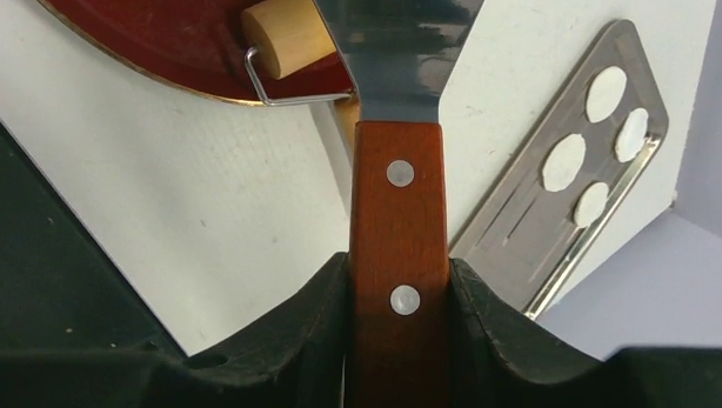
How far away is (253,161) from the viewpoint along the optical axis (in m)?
0.35

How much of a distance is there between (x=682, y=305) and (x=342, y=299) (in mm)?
769

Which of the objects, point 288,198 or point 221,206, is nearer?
point 221,206

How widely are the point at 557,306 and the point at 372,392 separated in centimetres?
71.5

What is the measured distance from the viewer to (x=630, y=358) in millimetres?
32

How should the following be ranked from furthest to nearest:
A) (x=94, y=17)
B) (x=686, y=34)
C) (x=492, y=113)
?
(x=686, y=34) > (x=492, y=113) > (x=94, y=17)

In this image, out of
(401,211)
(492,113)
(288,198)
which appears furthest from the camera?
(492,113)

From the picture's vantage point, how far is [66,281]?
31.7cm

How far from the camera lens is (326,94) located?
12.47 inches

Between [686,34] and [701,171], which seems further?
[701,171]

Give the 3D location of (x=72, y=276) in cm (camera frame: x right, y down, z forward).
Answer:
(-17.0, 4.3, 31.8)

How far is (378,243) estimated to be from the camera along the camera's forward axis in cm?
12.0

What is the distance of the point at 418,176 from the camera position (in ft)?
0.41

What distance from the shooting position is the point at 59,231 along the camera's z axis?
30.1 centimetres

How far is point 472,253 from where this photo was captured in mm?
537

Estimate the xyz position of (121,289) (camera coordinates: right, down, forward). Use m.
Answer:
(-0.151, 0.055, 0.339)

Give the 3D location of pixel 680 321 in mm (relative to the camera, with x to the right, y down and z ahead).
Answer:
(455, 168, 686)

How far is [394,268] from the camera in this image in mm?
118

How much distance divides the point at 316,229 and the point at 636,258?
23.97 inches

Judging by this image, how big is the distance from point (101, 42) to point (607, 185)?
0.58 meters

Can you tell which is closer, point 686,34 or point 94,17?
point 94,17

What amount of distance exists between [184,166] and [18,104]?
0.09 m
